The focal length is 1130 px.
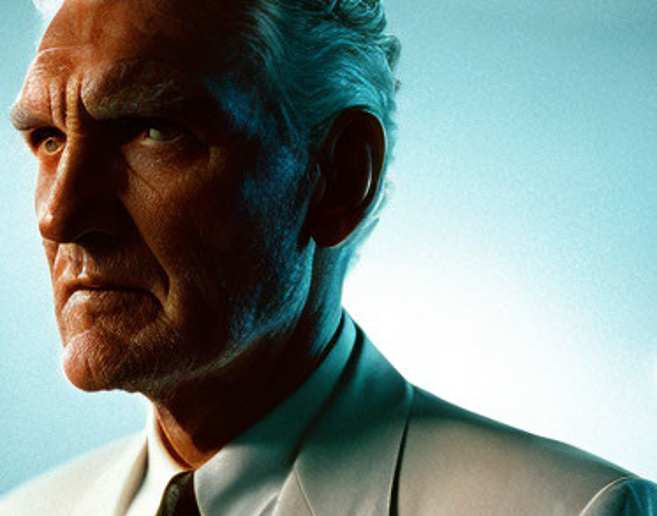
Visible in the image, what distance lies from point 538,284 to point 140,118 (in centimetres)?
148

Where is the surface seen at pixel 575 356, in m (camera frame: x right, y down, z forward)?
(0.50, 0.20, 2.29)

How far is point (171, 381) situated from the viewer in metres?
0.91

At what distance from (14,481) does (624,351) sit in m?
1.24

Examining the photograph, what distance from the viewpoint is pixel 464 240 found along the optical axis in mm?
2177

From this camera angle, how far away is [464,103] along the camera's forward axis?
7.34ft

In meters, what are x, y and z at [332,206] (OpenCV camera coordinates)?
(0.00, -0.04, 1.01)

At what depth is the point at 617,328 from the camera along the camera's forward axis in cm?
234

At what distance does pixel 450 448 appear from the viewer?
96 cm

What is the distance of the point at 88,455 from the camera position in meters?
1.20

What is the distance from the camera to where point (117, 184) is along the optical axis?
90 cm

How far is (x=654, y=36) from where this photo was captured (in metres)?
2.49

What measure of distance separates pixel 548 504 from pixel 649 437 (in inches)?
63.0

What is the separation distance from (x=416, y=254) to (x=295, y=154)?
1190 mm

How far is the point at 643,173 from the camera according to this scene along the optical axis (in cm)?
244

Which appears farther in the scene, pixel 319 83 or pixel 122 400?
pixel 122 400

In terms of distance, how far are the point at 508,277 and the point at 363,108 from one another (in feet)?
4.07

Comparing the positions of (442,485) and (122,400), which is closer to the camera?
(442,485)

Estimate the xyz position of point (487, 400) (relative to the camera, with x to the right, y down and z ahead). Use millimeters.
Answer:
(307, 278, 2188)

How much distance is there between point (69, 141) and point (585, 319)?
1605mm

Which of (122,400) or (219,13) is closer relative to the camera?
(219,13)
